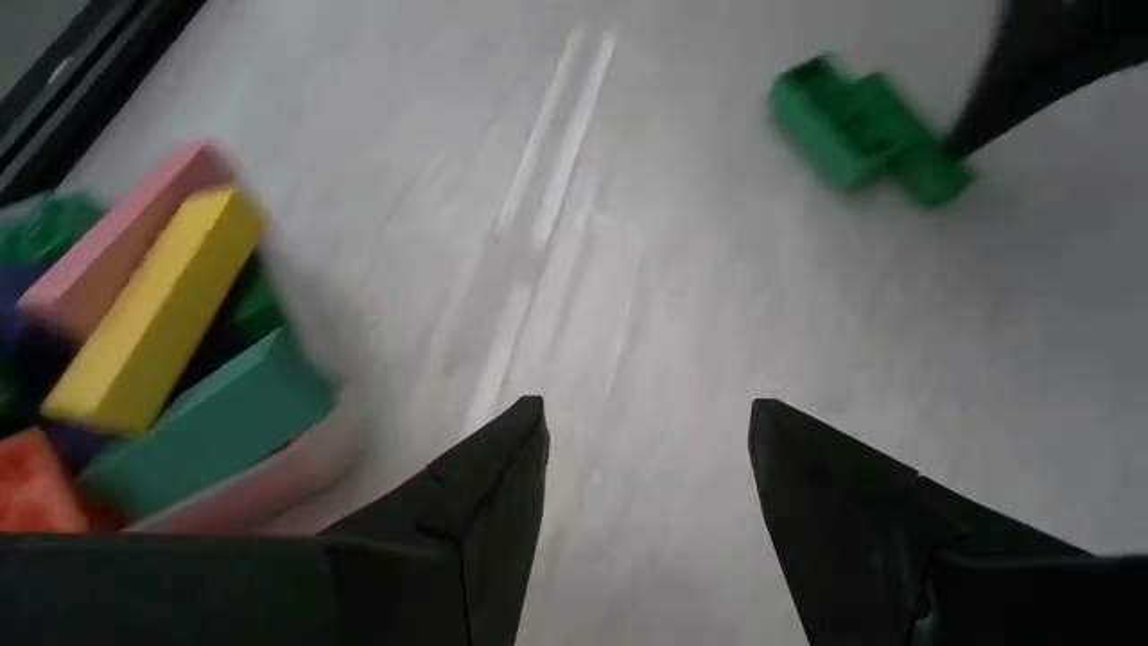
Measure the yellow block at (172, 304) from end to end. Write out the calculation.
True span: about 7.8 cm
Opposite edges: (89, 426), (246, 198)
Span in the image = sqrt((246 - 89)^2 + (426 - 198)^2) = 277 px
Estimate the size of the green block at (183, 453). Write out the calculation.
True span: about 6.9 cm
Opposite edges: (110, 505), (309, 367)
Span in the image = sqrt((309 - 110)^2 + (505 - 367)^2) = 242 px
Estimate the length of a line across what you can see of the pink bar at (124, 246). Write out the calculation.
True span: about 7.5 cm
Opposite edges: (46, 325), (219, 152)
Span in the image = sqrt((219 - 46)^2 + (325 - 152)^2) = 245 px
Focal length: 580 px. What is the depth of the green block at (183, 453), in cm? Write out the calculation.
Distance = focal length * true span / span in the image = 580 * 6.9 / 242 = 16.5 cm
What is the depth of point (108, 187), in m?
0.28
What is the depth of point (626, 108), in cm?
30.0
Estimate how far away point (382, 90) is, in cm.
30.3
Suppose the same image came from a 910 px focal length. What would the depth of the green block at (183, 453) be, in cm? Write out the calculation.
Distance = focal length * true span / span in the image = 910 * 6.9 / 242 = 25.9 cm
